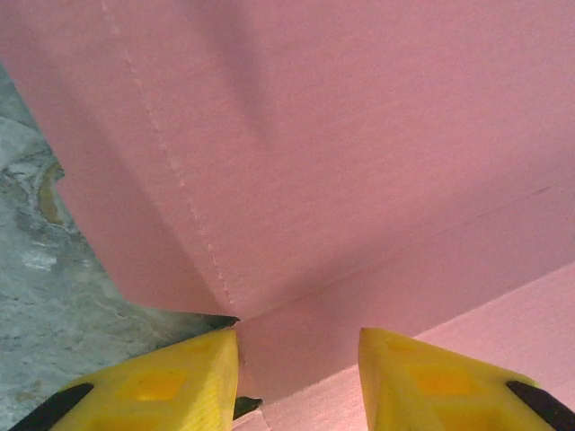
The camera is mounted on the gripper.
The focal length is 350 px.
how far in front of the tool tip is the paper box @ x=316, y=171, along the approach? approx. 0.012 m
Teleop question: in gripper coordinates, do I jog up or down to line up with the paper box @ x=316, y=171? up
